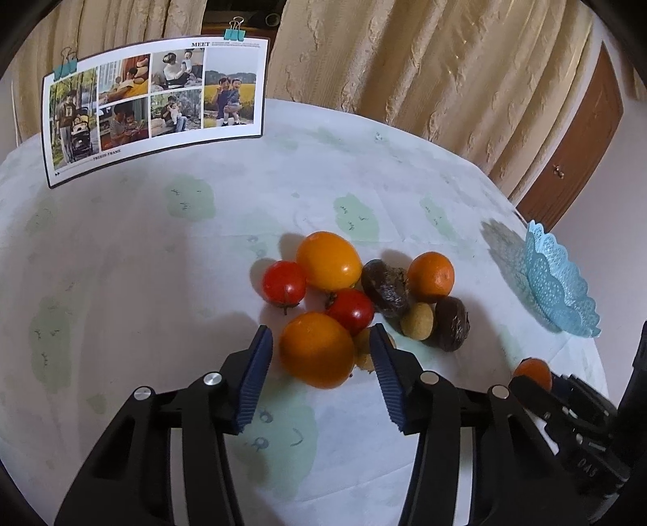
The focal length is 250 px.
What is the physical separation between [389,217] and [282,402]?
0.659 ft

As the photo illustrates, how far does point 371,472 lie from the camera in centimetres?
9.9

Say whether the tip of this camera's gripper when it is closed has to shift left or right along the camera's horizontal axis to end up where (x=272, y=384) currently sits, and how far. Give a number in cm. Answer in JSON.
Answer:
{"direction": "left", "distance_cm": 2.5}

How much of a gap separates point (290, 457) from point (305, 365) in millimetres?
51

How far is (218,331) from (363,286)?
92 millimetres

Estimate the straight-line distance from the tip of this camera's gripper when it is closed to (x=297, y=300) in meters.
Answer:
0.025

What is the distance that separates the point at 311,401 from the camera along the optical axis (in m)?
0.119

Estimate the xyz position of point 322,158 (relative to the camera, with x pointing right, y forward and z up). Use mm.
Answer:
(2, 291, 137)

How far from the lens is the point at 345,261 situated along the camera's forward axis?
5.87 inches

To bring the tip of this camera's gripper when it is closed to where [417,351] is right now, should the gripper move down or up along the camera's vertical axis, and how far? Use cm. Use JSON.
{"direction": "down", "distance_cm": 2.3}

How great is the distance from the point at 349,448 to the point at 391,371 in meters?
0.062

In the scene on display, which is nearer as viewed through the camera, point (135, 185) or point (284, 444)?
point (284, 444)

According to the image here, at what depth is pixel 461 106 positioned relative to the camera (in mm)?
626

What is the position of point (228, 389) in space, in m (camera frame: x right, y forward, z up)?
(-0.031, 0.071, -0.041)

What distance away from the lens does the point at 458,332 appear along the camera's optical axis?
142 mm

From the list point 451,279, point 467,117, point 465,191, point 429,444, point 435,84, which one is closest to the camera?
point 429,444

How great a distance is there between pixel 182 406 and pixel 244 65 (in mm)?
332

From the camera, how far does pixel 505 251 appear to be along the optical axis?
29.5 centimetres

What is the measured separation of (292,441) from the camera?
102 millimetres

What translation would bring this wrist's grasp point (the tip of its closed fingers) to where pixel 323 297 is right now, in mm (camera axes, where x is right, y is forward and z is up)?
(2, 33, 15)

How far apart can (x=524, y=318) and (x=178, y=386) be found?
0.332 meters

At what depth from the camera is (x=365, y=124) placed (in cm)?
39.5

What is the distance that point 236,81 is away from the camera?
0.746 feet

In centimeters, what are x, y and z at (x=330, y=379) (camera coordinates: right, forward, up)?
(0.5, 11.0, -5.3)

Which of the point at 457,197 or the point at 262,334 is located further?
the point at 457,197

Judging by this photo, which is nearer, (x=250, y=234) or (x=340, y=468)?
(x=340, y=468)

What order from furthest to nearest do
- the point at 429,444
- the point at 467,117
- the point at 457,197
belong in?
the point at 467,117 → the point at 457,197 → the point at 429,444
